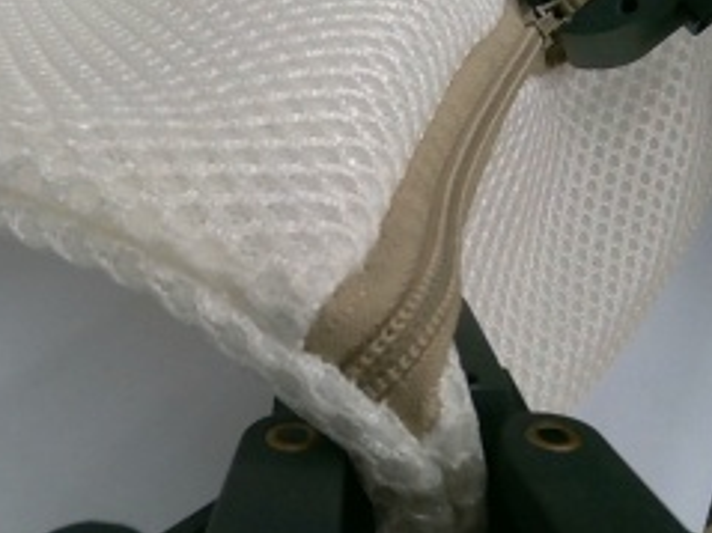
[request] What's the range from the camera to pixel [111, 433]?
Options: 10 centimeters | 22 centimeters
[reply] 10 centimeters
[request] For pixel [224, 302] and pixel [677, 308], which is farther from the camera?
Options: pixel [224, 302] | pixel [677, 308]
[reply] pixel [677, 308]
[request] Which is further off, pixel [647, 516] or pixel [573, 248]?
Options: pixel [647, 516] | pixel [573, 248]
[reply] pixel [573, 248]
